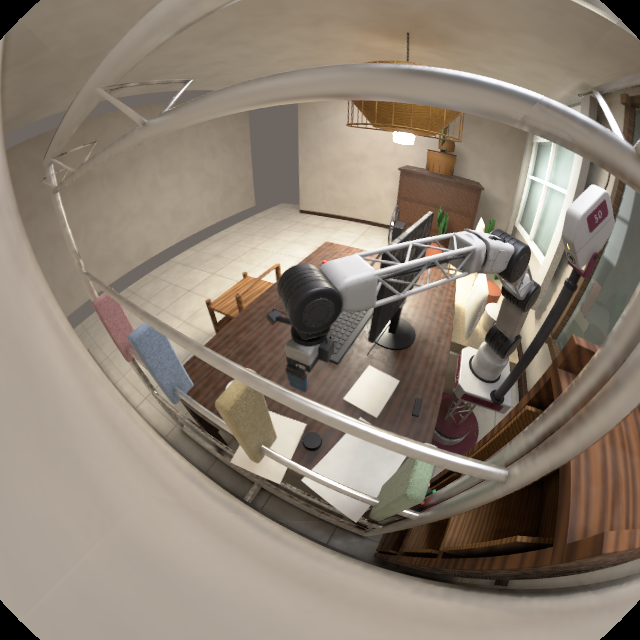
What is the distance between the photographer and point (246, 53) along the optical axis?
4.805ft

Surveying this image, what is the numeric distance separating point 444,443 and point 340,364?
1061 mm

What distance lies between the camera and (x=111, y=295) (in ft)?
1.888

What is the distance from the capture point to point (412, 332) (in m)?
1.303

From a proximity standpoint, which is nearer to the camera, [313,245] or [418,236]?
[418,236]

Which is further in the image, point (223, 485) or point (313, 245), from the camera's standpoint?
point (313, 245)

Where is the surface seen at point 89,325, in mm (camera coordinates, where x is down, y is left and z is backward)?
(74, 3108, -2469)

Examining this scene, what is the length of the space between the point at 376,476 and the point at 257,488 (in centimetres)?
93.9

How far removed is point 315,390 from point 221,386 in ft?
1.368

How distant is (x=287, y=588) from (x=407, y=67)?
217mm

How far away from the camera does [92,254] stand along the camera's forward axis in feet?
9.119

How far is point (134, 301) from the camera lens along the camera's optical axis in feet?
9.362

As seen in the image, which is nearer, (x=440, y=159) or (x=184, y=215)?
(x=440, y=159)

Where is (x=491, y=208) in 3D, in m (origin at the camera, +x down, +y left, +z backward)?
(-1.920, -2.953, -3.434)

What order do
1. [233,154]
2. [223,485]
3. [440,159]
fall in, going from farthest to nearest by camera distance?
1. [233,154]
2. [440,159]
3. [223,485]

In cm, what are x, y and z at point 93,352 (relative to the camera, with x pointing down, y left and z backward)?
(37.4, 261.0, -212.3)

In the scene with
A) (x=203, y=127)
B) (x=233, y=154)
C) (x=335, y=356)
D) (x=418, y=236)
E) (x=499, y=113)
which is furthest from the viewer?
(x=233, y=154)

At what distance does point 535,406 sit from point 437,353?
784mm

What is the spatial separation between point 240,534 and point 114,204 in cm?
463.3

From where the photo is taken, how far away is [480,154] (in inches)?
117.73

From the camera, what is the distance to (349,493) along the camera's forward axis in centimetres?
57.0

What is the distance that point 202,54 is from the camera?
126.0 cm

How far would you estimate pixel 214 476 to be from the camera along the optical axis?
4.504ft
